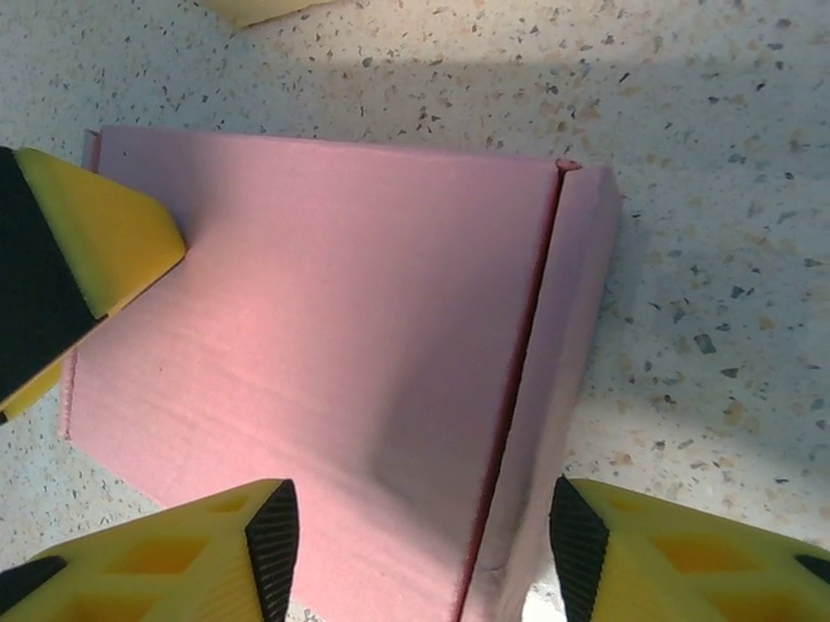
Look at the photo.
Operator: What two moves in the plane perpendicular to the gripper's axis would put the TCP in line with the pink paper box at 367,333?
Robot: left by 12 mm / up by 23 mm
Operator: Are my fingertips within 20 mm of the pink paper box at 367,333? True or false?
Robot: false
